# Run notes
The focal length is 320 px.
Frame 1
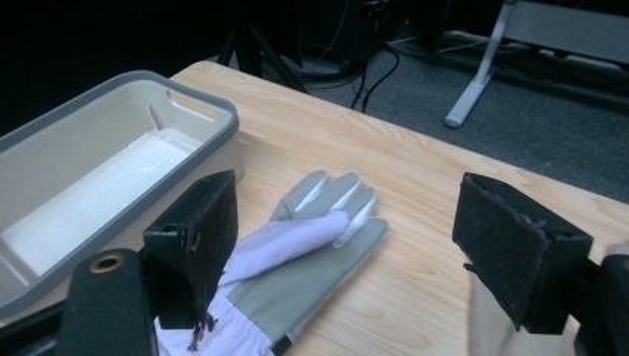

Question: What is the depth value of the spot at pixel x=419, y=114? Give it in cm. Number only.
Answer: 145.3

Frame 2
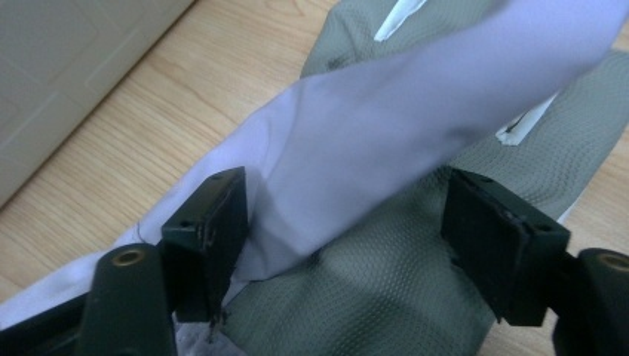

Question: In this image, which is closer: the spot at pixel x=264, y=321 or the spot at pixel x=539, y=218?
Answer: spot at pixel x=539, y=218

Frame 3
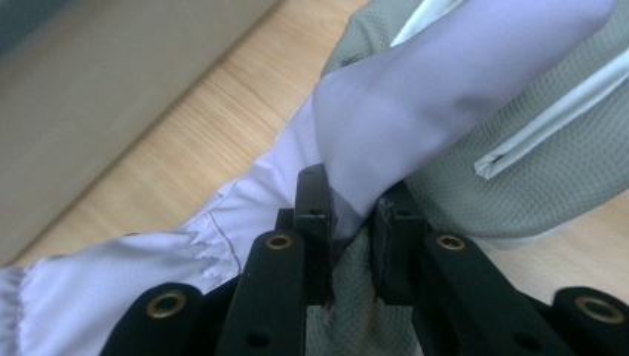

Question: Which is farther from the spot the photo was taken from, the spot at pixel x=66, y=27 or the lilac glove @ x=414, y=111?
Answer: spot at pixel x=66, y=27

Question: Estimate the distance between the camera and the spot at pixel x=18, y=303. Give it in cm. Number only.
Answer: 10.7

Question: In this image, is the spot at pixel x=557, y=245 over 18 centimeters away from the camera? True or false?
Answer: False.

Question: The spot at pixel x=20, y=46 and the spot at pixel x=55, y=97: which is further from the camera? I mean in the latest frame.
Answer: spot at pixel x=55, y=97

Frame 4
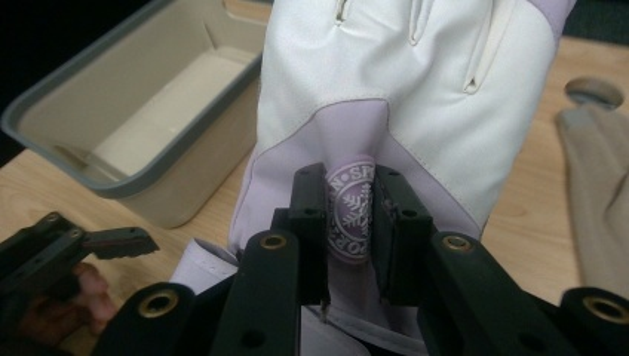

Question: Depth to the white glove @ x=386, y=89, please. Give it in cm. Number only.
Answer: 9.6

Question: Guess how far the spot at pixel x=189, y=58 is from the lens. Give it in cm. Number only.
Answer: 43.8

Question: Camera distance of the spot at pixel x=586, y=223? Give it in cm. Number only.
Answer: 24.9

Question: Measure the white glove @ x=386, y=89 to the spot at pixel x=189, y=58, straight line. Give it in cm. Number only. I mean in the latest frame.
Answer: 41.5

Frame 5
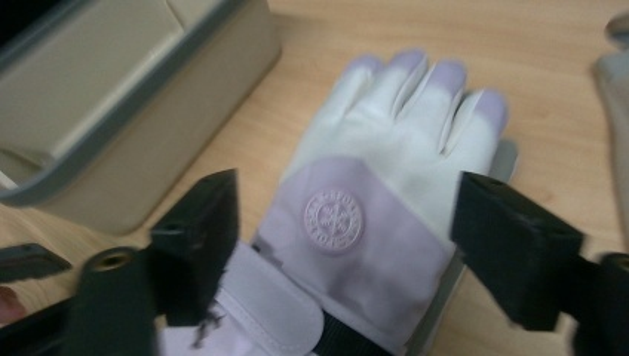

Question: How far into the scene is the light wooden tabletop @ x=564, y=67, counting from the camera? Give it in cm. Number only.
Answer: 24.4

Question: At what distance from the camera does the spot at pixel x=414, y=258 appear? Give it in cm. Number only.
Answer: 13.6

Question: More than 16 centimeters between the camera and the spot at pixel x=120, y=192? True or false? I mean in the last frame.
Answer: True.

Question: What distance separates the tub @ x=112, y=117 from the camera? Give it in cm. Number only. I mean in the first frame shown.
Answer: 40.9

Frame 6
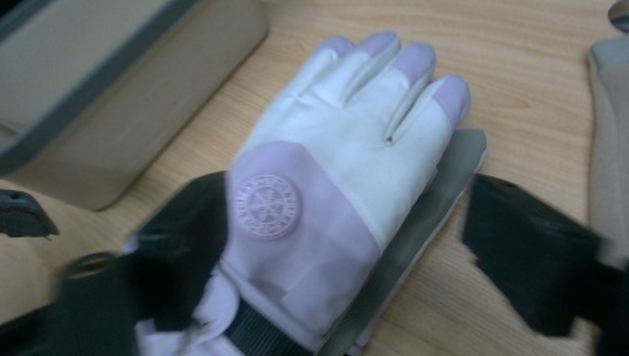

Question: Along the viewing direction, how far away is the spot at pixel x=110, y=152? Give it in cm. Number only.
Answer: 24.3

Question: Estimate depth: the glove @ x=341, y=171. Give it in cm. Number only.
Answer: 14.6

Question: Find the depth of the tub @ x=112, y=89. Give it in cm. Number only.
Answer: 22.2

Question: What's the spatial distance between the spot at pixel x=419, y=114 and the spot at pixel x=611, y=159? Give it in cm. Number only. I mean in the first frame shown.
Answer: 74.7

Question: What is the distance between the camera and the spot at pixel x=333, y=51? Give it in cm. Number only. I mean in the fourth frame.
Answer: 9.6

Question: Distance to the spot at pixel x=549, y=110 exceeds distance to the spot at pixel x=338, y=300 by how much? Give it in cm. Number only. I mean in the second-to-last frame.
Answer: 9.6

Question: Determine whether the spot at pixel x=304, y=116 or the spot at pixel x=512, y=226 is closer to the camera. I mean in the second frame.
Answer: spot at pixel x=512, y=226

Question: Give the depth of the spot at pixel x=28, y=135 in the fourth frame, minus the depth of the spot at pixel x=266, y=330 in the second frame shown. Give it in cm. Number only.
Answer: 21.6

